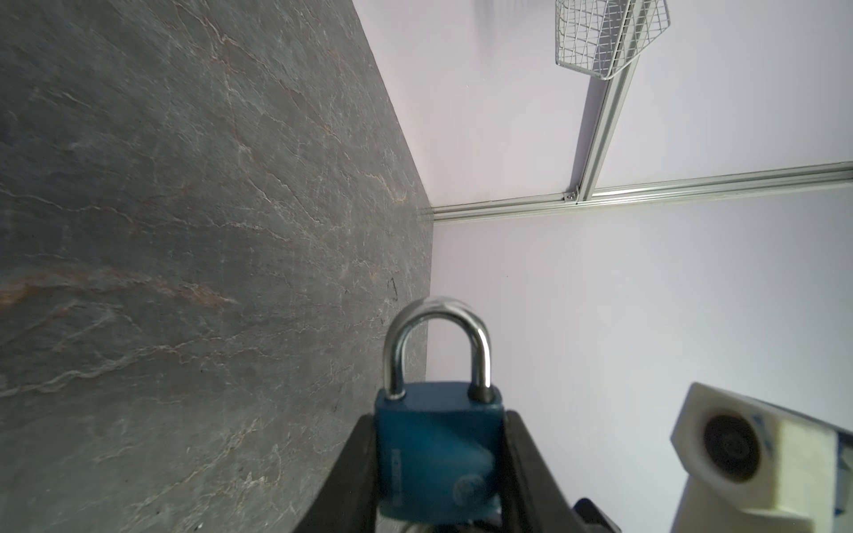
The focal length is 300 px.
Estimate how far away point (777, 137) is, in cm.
60.0
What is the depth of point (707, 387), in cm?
11.3
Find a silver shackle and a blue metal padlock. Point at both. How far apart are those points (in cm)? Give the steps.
Silver shackle: pixel (428, 308), depth ~ 8.2 cm
Blue metal padlock: pixel (440, 420), depth ~ 8.0 cm
Offset across the image ~ 2.8 cm
Depth offset = 8.2 - 8.0 = 0.2 cm
Straight-line distance = sqrt(offset across the image**2 + depth offset**2) = sqrt(2.8**2 + 0.2**2) = 2.8 cm
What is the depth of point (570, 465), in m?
0.587
